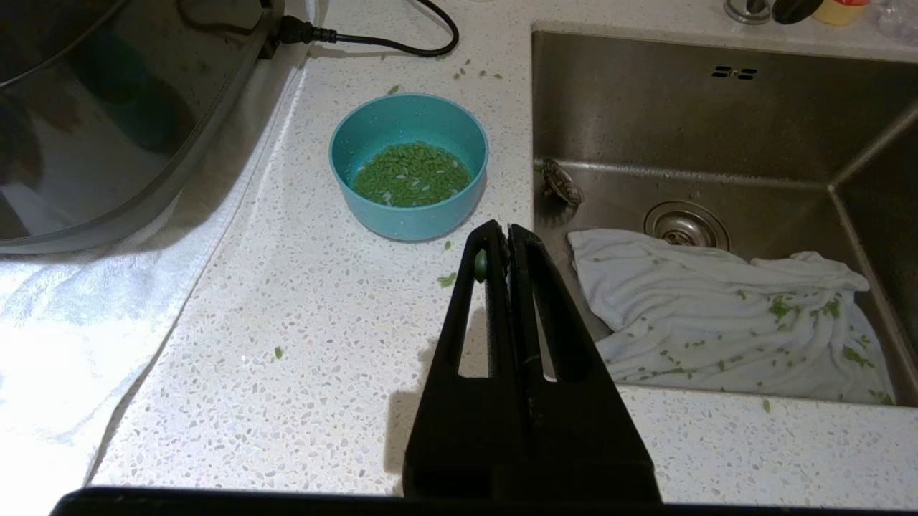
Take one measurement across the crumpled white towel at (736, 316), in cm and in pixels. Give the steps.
Physical span: about 33.4 cm
Edge pixels: (587, 304), (873, 327)
Span in pixels = sqrt((873 - 587)^2 + (327 - 304)^2) = 287 px
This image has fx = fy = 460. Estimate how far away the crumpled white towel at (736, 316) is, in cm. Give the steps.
Distance = focal length * physical span / span in pixels = 460 * 33.4 / 287 = 53.5 cm
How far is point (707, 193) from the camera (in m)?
0.594
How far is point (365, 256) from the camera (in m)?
0.316
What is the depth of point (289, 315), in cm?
29.4
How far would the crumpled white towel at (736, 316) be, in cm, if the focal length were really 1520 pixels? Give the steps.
Distance = focal length * physical span / span in pixels = 1520 * 33.4 / 287 = 176.9 cm
